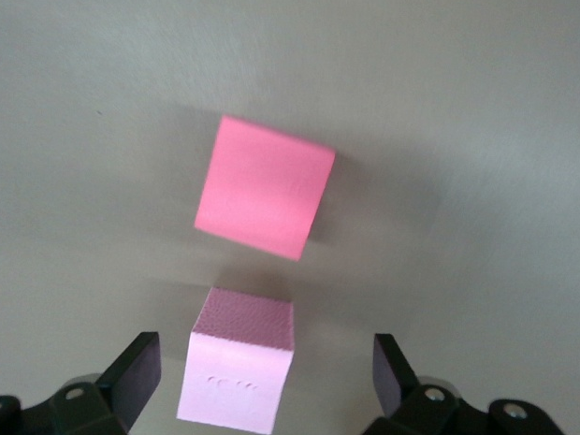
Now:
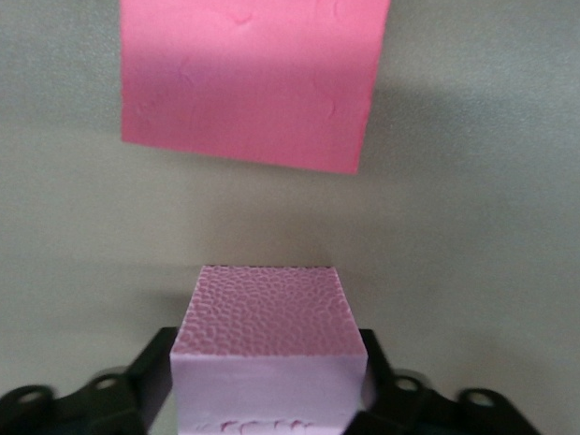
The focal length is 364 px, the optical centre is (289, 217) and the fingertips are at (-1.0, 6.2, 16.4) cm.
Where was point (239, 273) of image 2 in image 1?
[233, 295]
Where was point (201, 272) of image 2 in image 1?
[210, 290]
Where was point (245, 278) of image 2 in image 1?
[236, 299]
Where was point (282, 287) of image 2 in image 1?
[257, 309]
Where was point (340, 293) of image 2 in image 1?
[290, 318]
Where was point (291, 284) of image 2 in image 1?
[263, 308]
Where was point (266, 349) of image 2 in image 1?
[241, 339]
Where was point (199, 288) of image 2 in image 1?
[208, 300]
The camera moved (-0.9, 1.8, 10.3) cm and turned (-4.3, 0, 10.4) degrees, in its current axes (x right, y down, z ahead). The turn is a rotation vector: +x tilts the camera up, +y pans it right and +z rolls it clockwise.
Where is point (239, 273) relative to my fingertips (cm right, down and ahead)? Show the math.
In image 1: (233, 295)
Lens distortion: small
Corrected for the turn = (233, 295) rotated by (4.3, 0, -10.4) degrees = (246, 276)
Disparity in x = 246 - 239 = 7 px, too small to triangulate
Depth by eye ~ 15.9 cm
Right of the camera = (x - centre x) * depth / focal length = (239 - 289) * 15.9 / 364 = -2.2 cm
Down from the camera = (y - centre y) * depth / focal length = (273 - 217) * 15.9 / 364 = 2.4 cm
Offset = (right, down, depth) - fingertips = (-2.2, 2.4, 15.9) - (-1.0, 6.2, 16.4) = (-1.2, -3.8, -0.5) cm
If I closed now, would that point be between the fingertips? no
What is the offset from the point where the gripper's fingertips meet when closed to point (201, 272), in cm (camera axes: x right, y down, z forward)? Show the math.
In image 1: (210, 290)
Lens distortion: small
Corrected for the turn = (210, 290) rotated by (4.3, 0, -10.4) degrees = (223, 275)
Disparity in x = 223 - 201 = 22 px
Pixels from centre = 223 - 289 = -66 px
Depth = (focal length * move right - pixels from centre * move ahead) / disparity = (364 * (-0.9) - (-66) * 10.3) / 22 = (-327.6 - (-679.8)) / 22 = 352.2 / 22 = 16.0 cm
Right of the camera = (x - centre x) * depth / focal length = (201 - 289) * 16.0 / 364 = -3.9 cm
Down from the camera = (y - centre y) * depth / focal length = (272 - 217) * 16.0 / 364 = 2.4 cm
Offset = (right, down, depth) - fingertips = (-3.9, 2.4, 16.0) - (-1.0, 6.2, 16.4) = (-2.9, -3.8, -0.4) cm
If I closed now, would that point be between the fingertips? no
